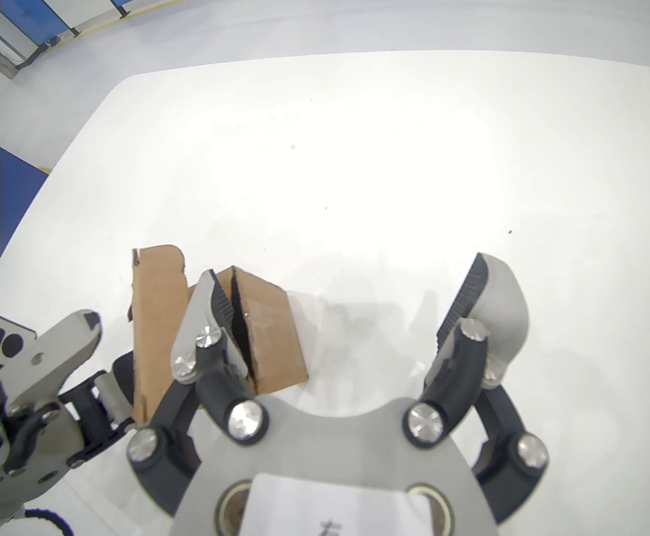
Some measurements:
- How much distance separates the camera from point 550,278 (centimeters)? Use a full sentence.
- The camera is separated from point 550,278 by 18.7 cm.
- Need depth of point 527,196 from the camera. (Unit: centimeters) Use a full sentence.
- The camera is separated from point 527,196 by 21.5 cm.
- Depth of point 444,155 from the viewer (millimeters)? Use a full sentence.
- The range from the camera to point 444,155 is 249 mm.
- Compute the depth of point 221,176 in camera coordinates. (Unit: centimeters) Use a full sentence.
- The distance from the camera to point 221,176 is 31.0 cm.
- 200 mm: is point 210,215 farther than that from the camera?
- yep
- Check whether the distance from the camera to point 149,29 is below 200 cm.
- nope
